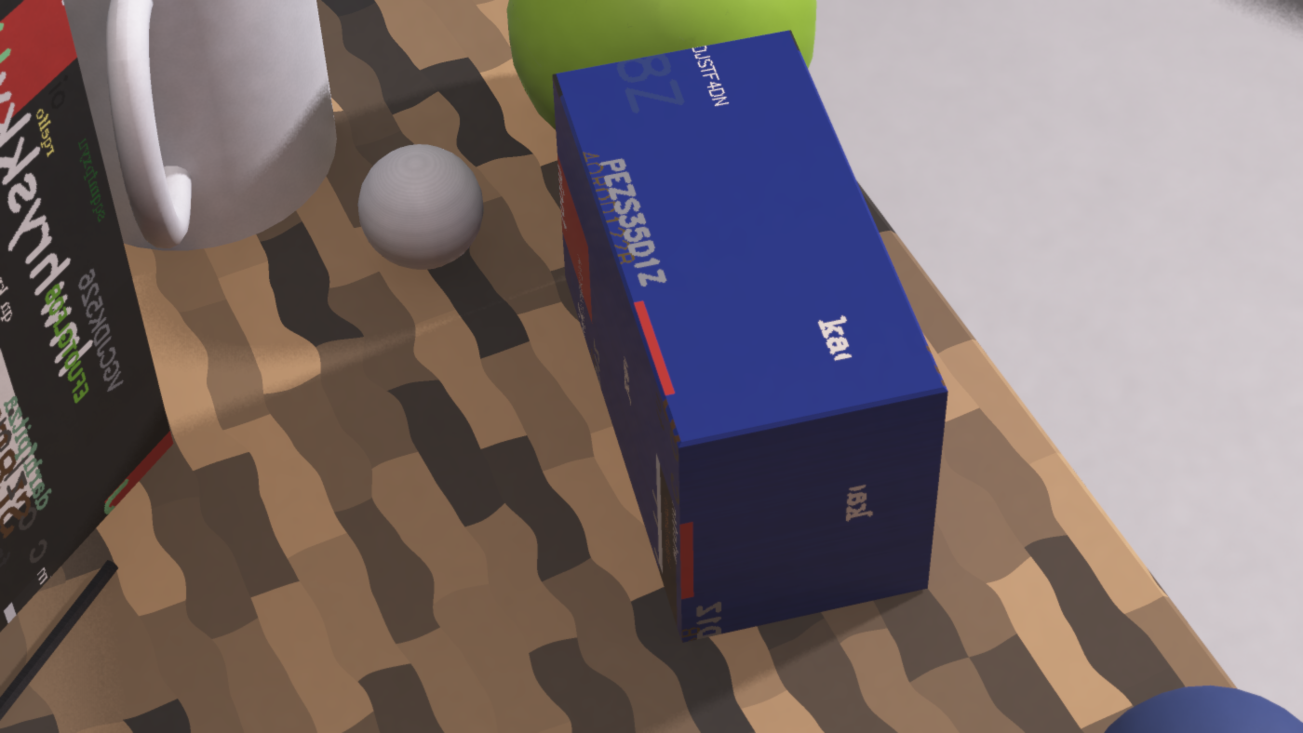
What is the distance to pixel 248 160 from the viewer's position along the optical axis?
0.679 meters

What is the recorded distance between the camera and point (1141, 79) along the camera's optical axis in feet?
6.581

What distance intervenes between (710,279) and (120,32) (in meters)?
0.153

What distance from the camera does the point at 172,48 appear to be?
642 millimetres

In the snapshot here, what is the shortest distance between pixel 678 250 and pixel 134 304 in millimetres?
129

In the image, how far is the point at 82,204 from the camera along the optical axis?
57.5cm

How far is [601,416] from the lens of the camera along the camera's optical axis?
655 millimetres

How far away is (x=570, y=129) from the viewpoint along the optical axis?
0.620 metres

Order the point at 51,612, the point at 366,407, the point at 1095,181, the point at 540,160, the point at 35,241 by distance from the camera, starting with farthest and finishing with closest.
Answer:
the point at 1095,181, the point at 540,160, the point at 366,407, the point at 51,612, the point at 35,241

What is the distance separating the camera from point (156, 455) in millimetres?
646

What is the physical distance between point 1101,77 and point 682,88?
143.2cm

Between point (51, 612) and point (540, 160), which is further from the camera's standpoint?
point (540, 160)

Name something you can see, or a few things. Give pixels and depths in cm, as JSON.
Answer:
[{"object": "mug", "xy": [208, 113], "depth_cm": 66.2}]

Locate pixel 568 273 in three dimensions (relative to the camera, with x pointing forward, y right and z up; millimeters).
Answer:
(678, -22, 24)

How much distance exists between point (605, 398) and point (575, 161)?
0.219 feet

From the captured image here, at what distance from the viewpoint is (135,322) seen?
613 mm

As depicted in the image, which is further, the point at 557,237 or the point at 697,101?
the point at 557,237

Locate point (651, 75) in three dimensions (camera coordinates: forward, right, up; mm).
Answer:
(629, 0, 70)
